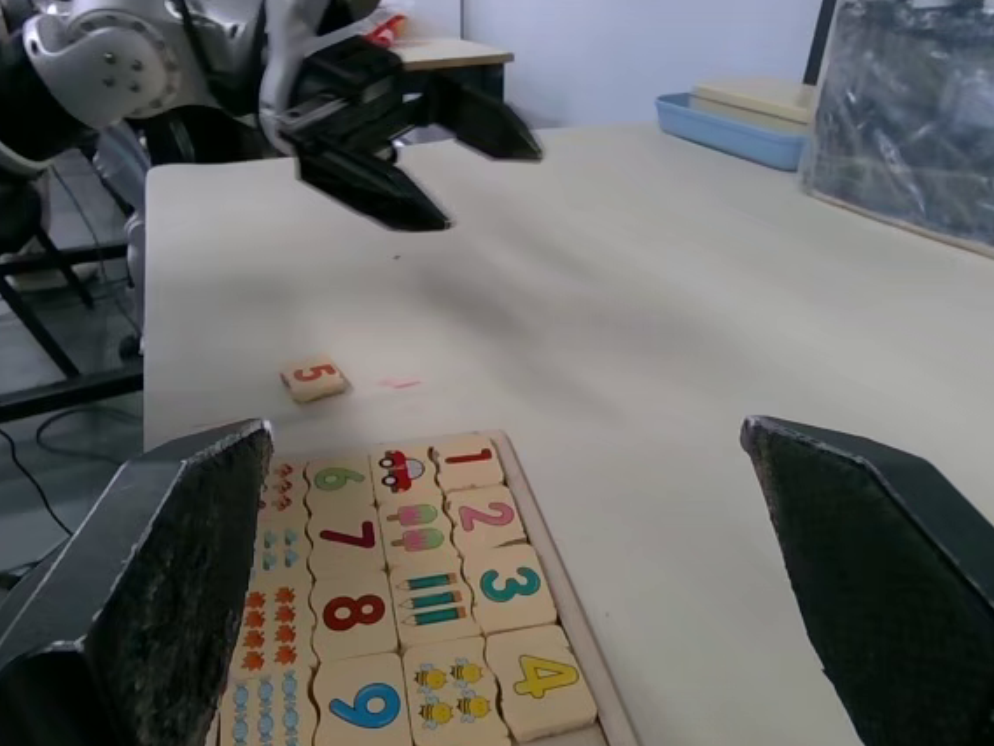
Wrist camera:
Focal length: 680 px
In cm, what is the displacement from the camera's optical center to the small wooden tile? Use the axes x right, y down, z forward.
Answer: (3.1, 9.0, 20.7)
